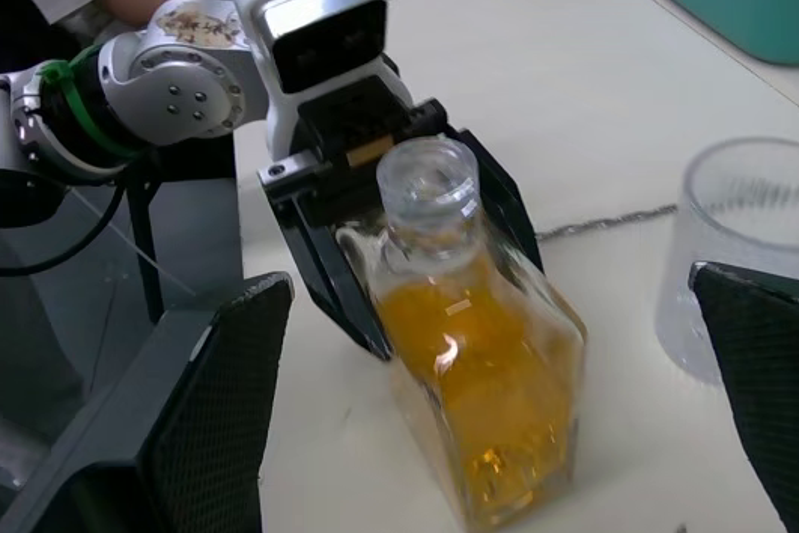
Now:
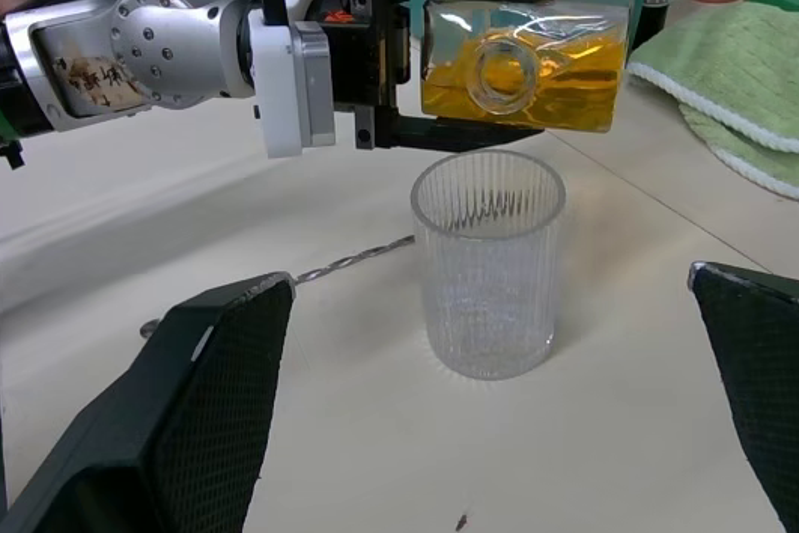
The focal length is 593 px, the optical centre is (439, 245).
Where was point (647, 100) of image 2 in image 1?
out of view
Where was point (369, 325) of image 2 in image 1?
[590, 302]
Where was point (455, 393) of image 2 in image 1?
[679, 393]
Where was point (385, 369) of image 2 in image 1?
[605, 352]
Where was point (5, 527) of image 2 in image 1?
on the gripper
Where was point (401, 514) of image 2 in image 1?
[614, 507]
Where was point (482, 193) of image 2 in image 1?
[756, 188]
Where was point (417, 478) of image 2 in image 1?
[634, 473]
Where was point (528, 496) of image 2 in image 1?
[757, 523]
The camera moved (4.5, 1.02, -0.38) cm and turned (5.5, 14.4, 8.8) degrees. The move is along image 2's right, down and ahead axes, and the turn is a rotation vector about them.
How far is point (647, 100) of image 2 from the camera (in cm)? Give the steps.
In image 1: out of view, so can't triangulate
Depth: about 49.5 cm
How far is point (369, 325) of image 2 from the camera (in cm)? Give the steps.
In image 1: (590, 302)
Lens distortion: small
Without the rotation = (590, 302) rotated by (-5.5, -14.4, -8.8) degrees = (450, 345)
Disparity in x = 450 - 369 = 81 px
Pixels from centre = 450 - 439 = 11 px
Depth = (focal length * move right - pixels from centre * move ahead) / disparity = (593 * 4.5 - 11 * (-0.38)) / 81 = (2668.5 - (-4.18)) / 81 = 2672.68 / 81 = 33.0 cm
